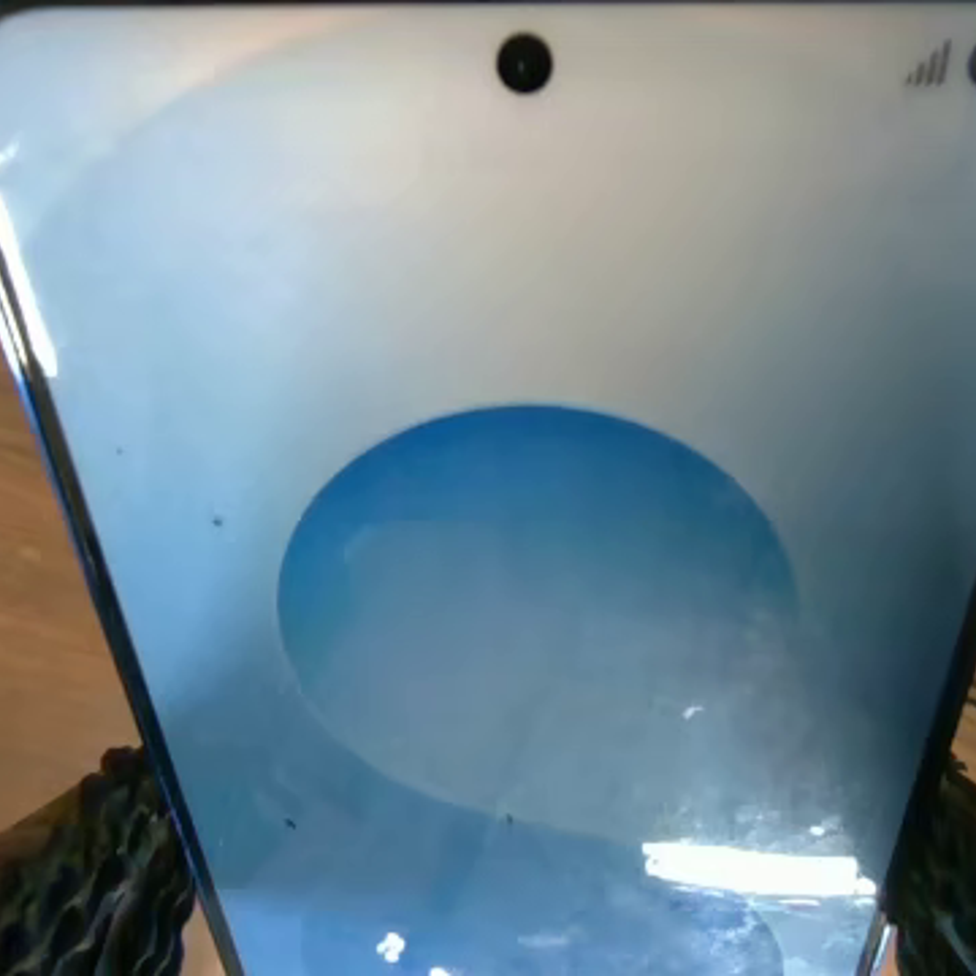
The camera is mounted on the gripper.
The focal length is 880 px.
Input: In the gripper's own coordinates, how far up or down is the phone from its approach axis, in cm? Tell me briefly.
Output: 5.7 cm up in the wrist view.
